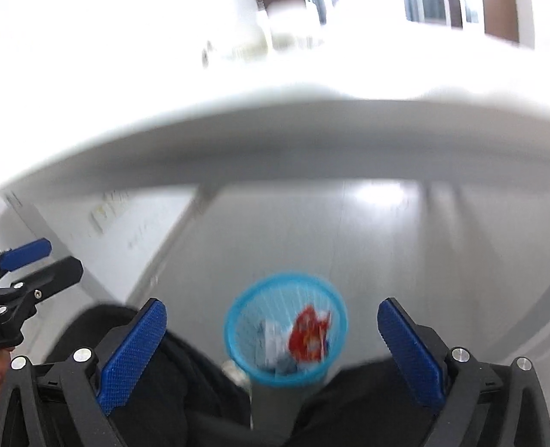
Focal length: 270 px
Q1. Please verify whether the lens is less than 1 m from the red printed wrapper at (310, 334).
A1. Yes.

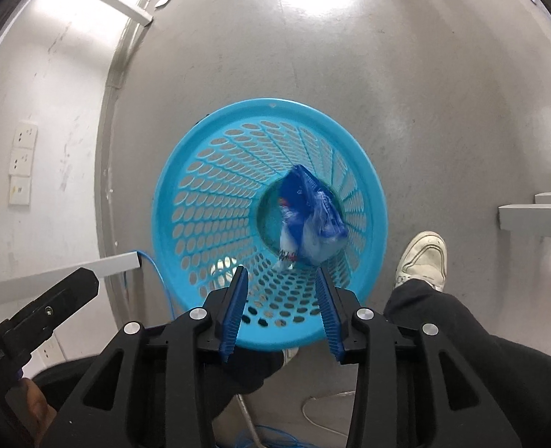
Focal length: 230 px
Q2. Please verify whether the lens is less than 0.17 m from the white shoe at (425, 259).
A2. No.

